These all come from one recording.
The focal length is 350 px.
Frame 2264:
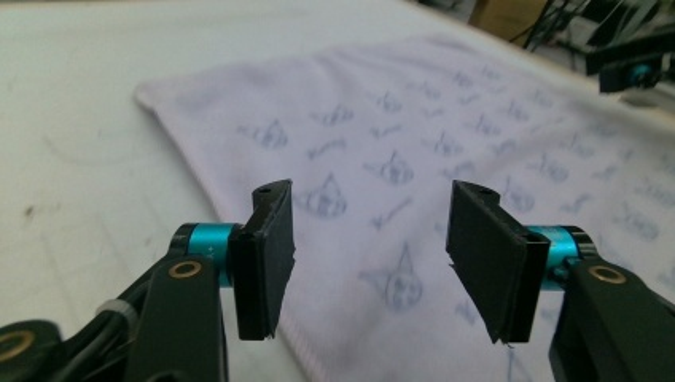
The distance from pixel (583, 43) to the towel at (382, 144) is 3.33 m.
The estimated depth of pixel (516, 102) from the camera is 0.32 m.
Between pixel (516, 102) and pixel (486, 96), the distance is 0.03 m.
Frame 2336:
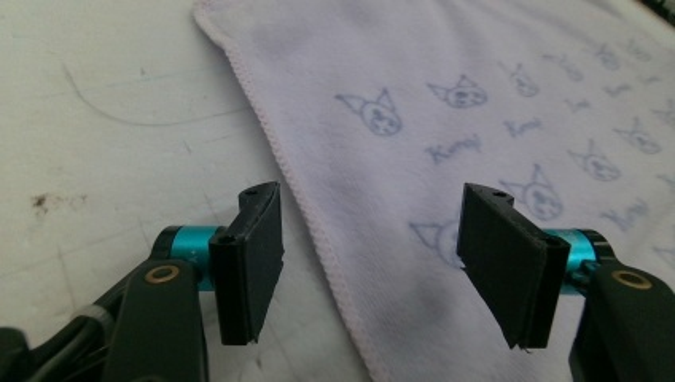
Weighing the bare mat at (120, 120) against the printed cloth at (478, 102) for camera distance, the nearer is the bare mat.
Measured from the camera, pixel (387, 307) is 0.11 m away.
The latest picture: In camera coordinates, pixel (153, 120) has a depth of 0.12 m.
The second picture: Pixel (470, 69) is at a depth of 0.19 m.
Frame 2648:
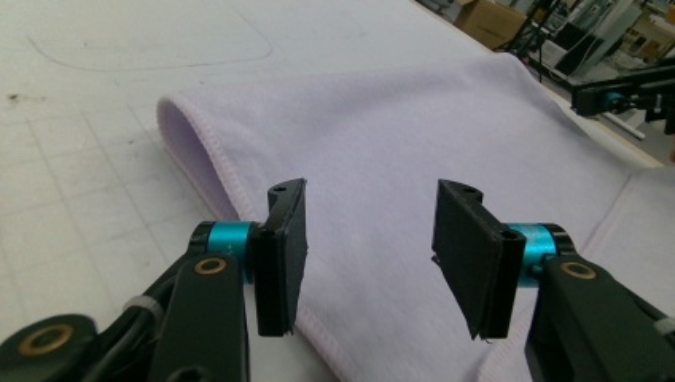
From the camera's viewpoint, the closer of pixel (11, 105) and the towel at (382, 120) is pixel (11, 105).
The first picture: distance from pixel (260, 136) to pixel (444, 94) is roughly 0.18 m
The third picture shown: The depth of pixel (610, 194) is 0.29 m.
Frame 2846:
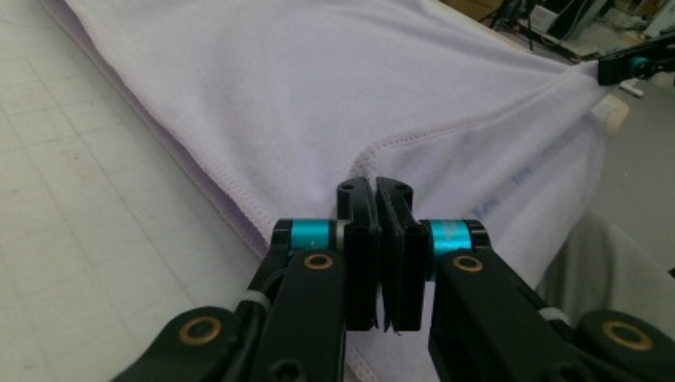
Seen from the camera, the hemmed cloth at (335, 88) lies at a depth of 0.22 m.
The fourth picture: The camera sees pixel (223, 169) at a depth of 0.15 m.
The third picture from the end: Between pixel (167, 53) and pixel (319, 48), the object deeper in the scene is pixel (319, 48).
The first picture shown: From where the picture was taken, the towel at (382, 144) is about 0.23 m away.
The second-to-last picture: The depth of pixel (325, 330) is 0.12 m.
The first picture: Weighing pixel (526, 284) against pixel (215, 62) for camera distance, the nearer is pixel (526, 284).
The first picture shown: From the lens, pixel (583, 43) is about 2.71 m away.
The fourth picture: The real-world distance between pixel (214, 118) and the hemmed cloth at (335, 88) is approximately 0.08 m.
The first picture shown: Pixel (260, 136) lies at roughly 0.21 m from the camera.
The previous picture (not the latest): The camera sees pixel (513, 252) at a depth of 0.07 m.
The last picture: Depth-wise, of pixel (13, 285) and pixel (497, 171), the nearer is pixel (13, 285).
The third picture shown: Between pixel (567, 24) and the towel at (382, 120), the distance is 3.42 m.
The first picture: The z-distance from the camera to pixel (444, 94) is 0.31 m.
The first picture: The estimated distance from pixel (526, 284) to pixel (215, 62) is 0.27 m.
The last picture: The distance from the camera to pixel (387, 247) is 0.08 m.
